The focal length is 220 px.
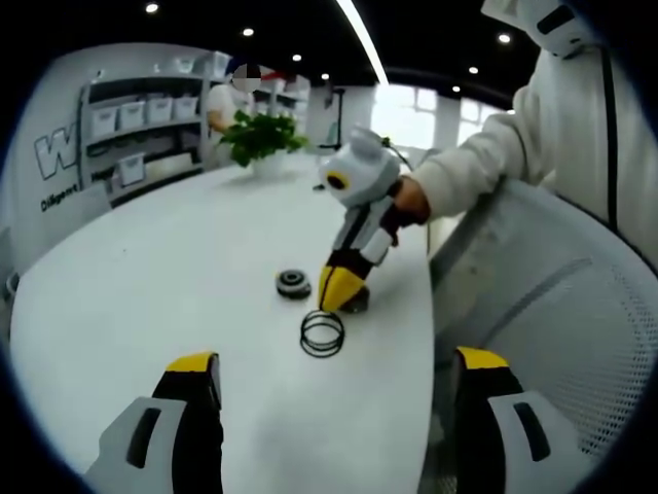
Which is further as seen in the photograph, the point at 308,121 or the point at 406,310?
the point at 308,121

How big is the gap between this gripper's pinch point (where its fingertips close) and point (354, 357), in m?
0.088

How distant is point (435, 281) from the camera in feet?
1.142

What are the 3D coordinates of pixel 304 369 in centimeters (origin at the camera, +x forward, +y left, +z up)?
(17.7, 2.6, -10.6)

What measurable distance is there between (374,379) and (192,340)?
188mm

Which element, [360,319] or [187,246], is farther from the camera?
[187,246]

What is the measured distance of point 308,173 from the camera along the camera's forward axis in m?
0.990

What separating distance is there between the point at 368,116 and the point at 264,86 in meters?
2.586

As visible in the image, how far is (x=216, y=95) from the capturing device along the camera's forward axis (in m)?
1.081

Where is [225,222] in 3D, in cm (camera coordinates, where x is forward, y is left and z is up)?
(44.8, 24.4, 6.8)

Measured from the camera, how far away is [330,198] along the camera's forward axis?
629mm

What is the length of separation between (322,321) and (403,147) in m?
5.180

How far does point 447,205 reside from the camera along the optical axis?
25.3 cm

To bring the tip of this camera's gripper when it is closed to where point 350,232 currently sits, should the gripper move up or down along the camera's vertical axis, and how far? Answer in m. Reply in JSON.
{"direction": "up", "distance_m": 0.083}

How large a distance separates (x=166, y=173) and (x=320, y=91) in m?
4.101

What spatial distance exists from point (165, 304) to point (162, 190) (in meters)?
0.884

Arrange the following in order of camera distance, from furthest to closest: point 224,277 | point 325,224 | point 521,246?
point 325,224 → point 224,277 → point 521,246

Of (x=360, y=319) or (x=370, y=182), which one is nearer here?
(x=370, y=182)

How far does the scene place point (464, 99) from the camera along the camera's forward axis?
3482mm

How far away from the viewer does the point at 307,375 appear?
0.564ft

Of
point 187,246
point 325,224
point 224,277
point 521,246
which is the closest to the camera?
point 521,246

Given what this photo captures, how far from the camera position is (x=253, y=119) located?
0.721 m

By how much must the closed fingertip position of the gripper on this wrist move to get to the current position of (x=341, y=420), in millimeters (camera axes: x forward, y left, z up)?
(20, -3, -74)

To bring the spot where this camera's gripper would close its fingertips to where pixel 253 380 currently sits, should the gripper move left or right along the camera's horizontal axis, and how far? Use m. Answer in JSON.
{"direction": "left", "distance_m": 0.074}

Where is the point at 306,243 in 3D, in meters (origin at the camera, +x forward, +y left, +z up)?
(0.383, 0.047, 0.017)

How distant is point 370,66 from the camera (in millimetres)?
3410

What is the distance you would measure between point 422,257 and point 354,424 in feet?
0.970
